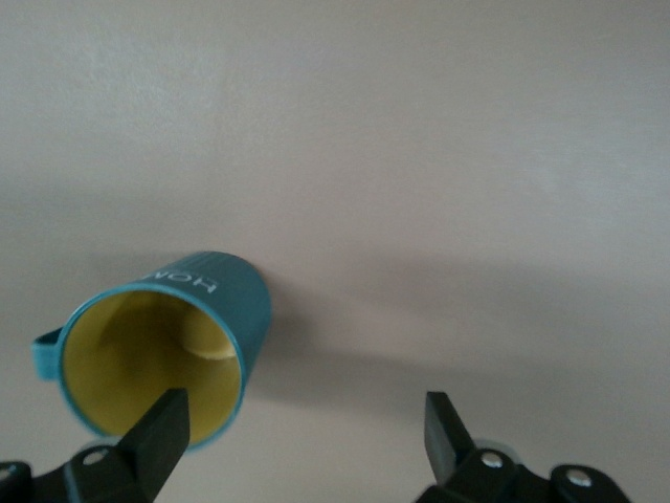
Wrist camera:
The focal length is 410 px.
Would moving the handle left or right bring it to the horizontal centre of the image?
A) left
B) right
B) right

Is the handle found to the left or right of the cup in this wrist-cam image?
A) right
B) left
B) left

